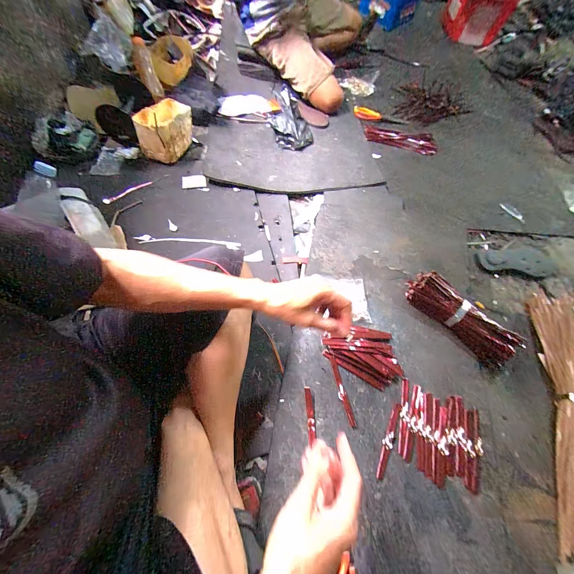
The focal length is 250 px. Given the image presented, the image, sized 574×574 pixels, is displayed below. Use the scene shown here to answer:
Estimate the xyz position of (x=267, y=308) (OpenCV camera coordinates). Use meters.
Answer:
(-0.027, 0.031, 0.357)

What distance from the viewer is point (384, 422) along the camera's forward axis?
0.52 m

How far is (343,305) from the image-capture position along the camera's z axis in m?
0.36

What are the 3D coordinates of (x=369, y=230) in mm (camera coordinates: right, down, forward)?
(241, -165, 744)

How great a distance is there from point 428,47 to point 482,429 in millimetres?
1879

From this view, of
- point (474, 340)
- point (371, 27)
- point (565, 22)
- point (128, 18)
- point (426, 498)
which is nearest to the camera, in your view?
point (426, 498)

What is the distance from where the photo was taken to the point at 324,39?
1154 millimetres

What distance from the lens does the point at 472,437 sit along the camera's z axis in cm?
49.7

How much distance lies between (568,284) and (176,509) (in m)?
1.06

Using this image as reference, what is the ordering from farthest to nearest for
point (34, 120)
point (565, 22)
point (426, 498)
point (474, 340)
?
1. point (565, 22)
2. point (34, 120)
3. point (474, 340)
4. point (426, 498)

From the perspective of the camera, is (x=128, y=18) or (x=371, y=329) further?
(x=128, y=18)

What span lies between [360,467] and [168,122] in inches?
39.86

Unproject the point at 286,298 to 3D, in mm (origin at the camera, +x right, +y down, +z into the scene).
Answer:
(-1, 17, 359)

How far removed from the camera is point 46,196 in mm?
551

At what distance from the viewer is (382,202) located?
0.80 m

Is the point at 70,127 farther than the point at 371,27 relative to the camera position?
No

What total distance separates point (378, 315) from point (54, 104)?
1075 mm

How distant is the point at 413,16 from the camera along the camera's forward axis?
1287 mm

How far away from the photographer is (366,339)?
571 millimetres

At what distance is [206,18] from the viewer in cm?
117.2

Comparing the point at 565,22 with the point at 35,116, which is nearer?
the point at 35,116

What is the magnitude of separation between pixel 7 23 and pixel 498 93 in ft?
5.94

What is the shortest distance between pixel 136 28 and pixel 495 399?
179.0 cm
